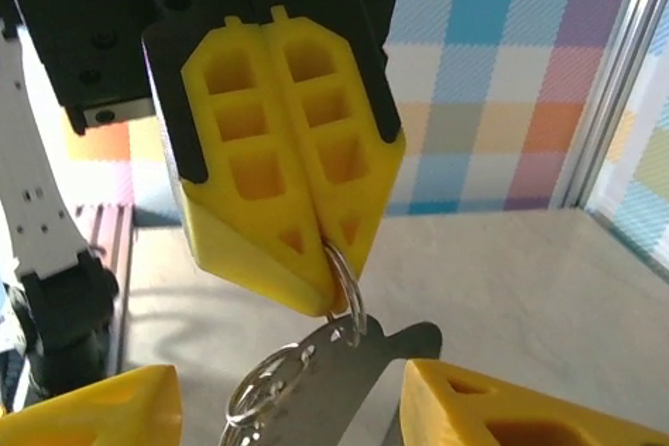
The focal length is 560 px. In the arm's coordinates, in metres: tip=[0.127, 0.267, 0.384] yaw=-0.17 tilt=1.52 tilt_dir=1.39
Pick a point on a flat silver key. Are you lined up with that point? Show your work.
Flat silver key: at (323, 424)
Spot straight below the gripper: below the picture
Gap right in the picture ≈ 0.011 m
Gap up in the picture ≈ 0.020 m
Picture right, in the arm's axes = (cos(yaw), sin(yaw)) = (cos(-0.17), sin(-0.17)) = (0.986, -0.169)
Picture up, in the arm's axes = (-sin(yaw), cos(yaw)) = (0.169, 0.986)
Move = gap right * picture right + gap up * picture up = 0.011 * (0.986, -0.169) + 0.020 * (0.169, 0.986) = (0.014, 0.018) m
Target = tip + move = (0.127, 0.267) + (0.014, 0.018) = (0.141, 0.285) m
Distance to move = sqrt(0.014^2 + 0.018^2) = 0.023 m
Lined up (within 0.02 m)? 0.023 >= 0.02, so no
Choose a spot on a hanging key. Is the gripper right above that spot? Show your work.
Hanging key: at (288, 378)
Spot straight below the gripper: below the picture
Gap right in the picture ≈ 0.002 m
Gap up in the picture ≈ 0.019 m
Picture right, in the arm's axes = (cos(yaw), sin(yaw)) = (cos(-0.17), sin(-0.17)) = (0.986, -0.169)
Picture up, in the arm's axes = (-sin(yaw), cos(yaw)) = (0.169, 0.986)
Move = gap right * picture right + gap up * picture up = 0.002 * (0.986, -0.169) + 0.019 * (0.169, 0.986) = (0.005, 0.018) m
Target = tip + move = (0.127, 0.267) + (0.005, 0.018) = (0.132, 0.285) m
Distance to move = sqrt(0.005^2 + 0.018^2) = 0.019 m
Lined up (within 0.02 m)? 0.019 < 0.02, so yes
